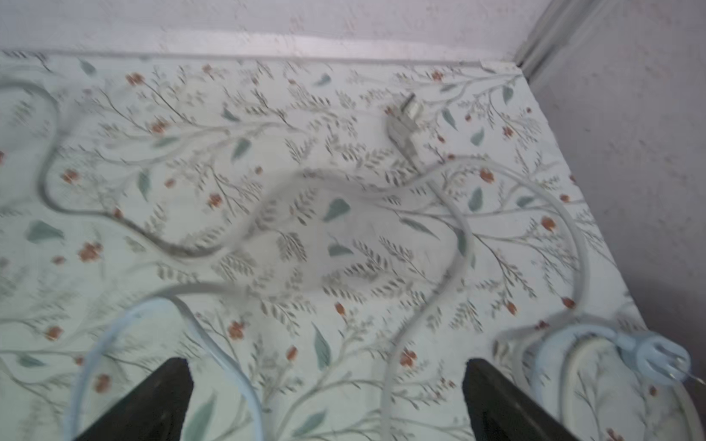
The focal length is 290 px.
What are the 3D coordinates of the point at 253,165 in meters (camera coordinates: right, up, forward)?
(-0.104, 0.054, 0.288)

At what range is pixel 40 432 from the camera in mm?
178

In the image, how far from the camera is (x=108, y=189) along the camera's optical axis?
9.92 inches

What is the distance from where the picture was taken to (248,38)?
1.211 ft

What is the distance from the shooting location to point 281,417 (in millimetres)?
209

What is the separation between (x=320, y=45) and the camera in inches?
15.50

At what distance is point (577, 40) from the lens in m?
0.393

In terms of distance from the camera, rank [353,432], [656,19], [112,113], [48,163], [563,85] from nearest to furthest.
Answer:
[353,432], [48,163], [112,113], [656,19], [563,85]

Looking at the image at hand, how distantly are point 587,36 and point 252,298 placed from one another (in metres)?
0.492

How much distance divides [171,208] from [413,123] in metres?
0.276

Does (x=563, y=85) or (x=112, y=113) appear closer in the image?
(x=112, y=113)

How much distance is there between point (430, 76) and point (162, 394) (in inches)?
16.22

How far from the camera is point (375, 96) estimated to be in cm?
35.6

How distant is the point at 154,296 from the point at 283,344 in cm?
11.3

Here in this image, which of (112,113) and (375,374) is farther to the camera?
(112,113)

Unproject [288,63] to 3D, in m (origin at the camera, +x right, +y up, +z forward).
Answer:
(-0.084, 0.187, 0.356)

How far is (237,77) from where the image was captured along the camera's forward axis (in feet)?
1.092

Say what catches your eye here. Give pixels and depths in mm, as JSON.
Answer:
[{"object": "light blue plug", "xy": [653, 357], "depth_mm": 255}, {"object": "grey plug", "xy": [402, 124], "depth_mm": 343}]
